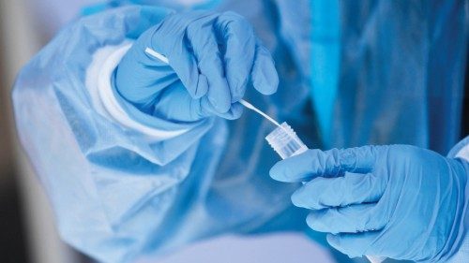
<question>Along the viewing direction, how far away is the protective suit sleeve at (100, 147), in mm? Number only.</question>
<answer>653</answer>
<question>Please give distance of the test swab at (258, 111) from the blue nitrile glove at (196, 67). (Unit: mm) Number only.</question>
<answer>63</answer>
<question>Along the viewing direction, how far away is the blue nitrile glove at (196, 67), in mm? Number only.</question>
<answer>605</answer>
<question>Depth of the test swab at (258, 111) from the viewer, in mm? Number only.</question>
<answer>634</answer>
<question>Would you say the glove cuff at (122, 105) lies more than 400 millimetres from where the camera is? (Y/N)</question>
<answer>Y</answer>
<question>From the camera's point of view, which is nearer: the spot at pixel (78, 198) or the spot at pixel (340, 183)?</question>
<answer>spot at pixel (340, 183)</answer>
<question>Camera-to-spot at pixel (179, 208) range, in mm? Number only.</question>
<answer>689</answer>
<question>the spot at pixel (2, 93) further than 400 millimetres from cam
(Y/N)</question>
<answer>Y</answer>
